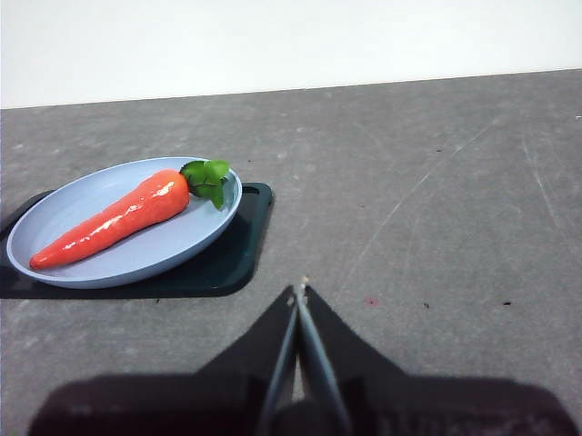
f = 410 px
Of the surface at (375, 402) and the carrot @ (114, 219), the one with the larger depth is the carrot @ (114, 219).
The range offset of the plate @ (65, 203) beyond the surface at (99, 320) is 10.1cm.
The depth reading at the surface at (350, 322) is 27.1cm.
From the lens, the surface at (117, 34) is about 69.2cm away.
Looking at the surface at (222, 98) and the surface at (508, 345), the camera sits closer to the surface at (508, 345).
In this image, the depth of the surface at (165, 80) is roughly 72.8cm.
